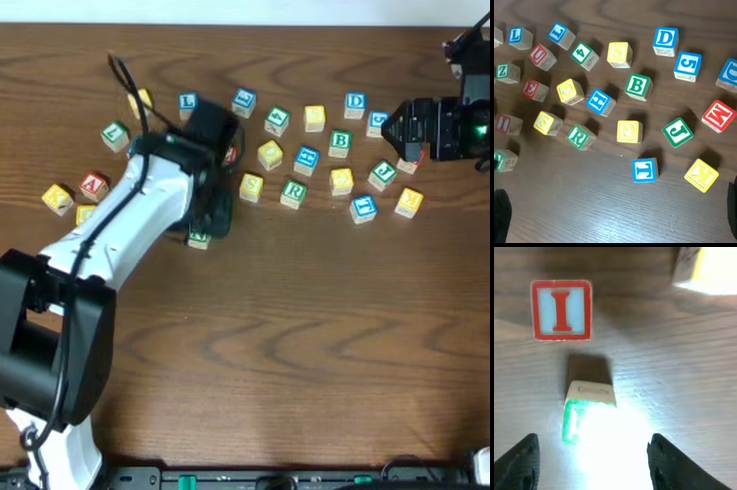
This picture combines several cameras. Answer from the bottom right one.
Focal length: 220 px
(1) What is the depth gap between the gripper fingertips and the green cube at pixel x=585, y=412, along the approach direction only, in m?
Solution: It's 0.031 m.
